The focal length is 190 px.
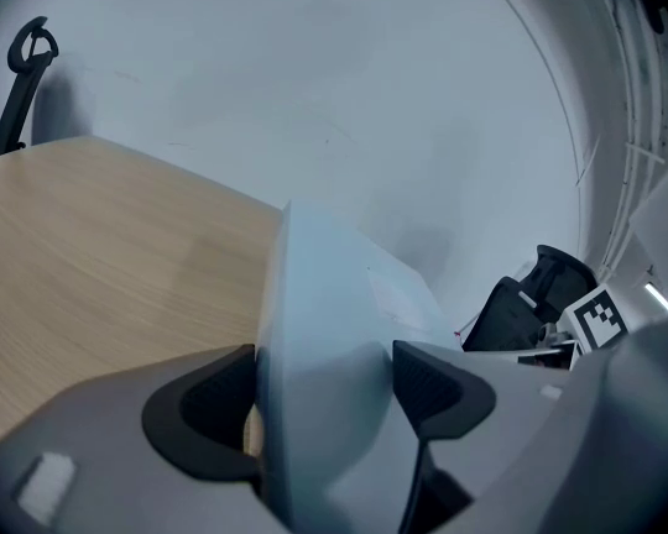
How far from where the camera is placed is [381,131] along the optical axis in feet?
1.557

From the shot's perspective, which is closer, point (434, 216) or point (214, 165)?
point (214, 165)

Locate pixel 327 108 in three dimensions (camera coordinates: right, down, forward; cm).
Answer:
(-1.7, -43.7, 41.4)

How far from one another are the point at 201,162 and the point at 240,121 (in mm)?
166

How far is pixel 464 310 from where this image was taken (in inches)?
46.66

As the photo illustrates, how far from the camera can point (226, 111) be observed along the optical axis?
36.5 cm

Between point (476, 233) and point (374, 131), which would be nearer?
point (374, 131)

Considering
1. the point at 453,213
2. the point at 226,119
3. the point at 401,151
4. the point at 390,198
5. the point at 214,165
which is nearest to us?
the point at 226,119

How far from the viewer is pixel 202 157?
41.8 cm

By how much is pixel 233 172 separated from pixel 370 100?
452 mm

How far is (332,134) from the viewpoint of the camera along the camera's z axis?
460 mm

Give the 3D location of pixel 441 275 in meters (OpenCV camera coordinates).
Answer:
(0.552, 0.046, 0.894)

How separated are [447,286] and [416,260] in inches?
13.41

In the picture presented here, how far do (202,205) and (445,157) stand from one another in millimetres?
782

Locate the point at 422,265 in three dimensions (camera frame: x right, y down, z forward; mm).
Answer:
(410, -6, 823)

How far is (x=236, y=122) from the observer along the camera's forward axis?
1.276ft

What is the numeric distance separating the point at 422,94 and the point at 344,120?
10.84 inches

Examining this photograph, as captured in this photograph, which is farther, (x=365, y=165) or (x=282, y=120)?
(x=365, y=165)

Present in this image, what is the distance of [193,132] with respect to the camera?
37.1 centimetres

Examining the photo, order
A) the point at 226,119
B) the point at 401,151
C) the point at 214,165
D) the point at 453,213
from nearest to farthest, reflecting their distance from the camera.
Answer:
the point at 226,119, the point at 214,165, the point at 401,151, the point at 453,213

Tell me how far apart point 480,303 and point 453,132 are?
1227 mm

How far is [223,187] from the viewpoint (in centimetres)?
46.9

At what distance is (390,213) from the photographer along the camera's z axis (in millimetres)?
644
